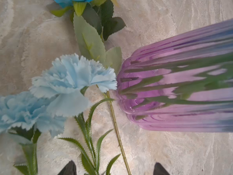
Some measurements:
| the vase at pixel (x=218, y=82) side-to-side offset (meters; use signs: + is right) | +0.069 |
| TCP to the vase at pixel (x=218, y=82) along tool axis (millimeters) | 20 |
